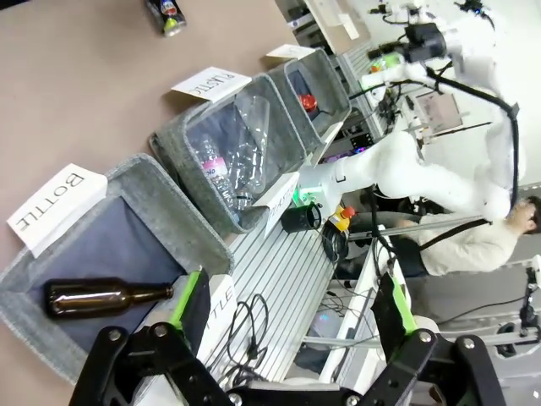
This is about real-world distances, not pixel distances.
Next, the distance between the point at (x=148, y=241) and the point at (x=309, y=307).
696 mm
Can you tell me whether the point at (x=309, y=307) or the point at (x=152, y=117) is closer to the camera?
The point at (x=152, y=117)
So which is further, the point at (x=363, y=139) or the point at (x=16, y=167)?
The point at (x=363, y=139)
How far is the point at (x=450, y=54) from where the picture was taken?
576 mm
Give me the depth of the point at (x=148, y=241).
461 mm
depth of the point at (x=456, y=141)
2625 mm
